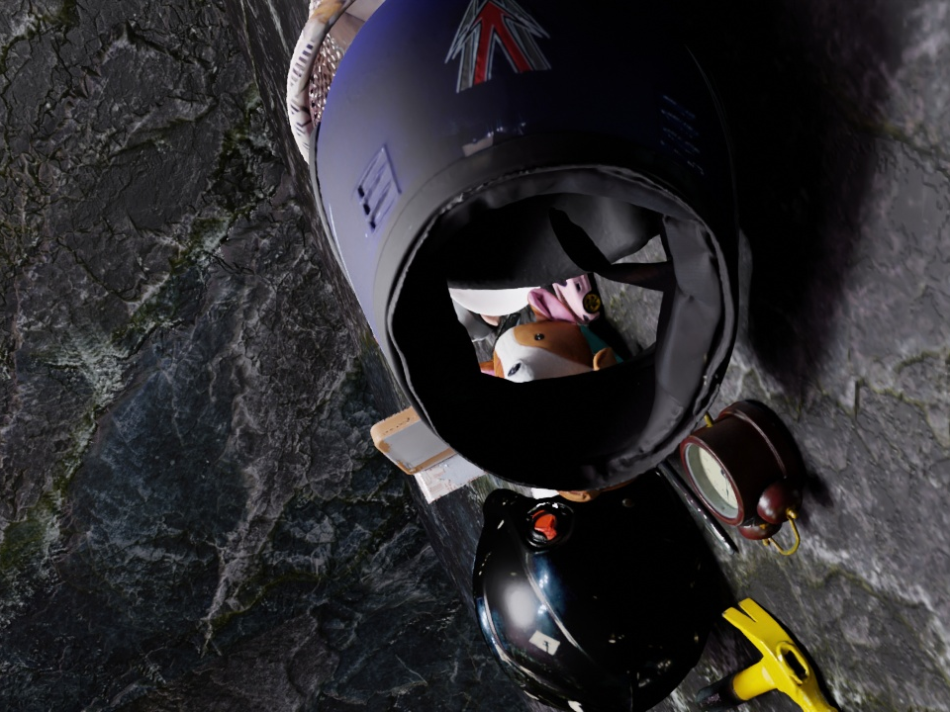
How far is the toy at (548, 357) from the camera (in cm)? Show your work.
Edges: (529, 291), (609, 491)
True size ≈ 20.1 cm
Apparent size = √((609 - 529)² + (491 - 291)²) = 215 px
Focal length ≈ 910 px
Depth = focal length × true size / apparent size = 910 × 20.1 / 215 = 85.1 cm
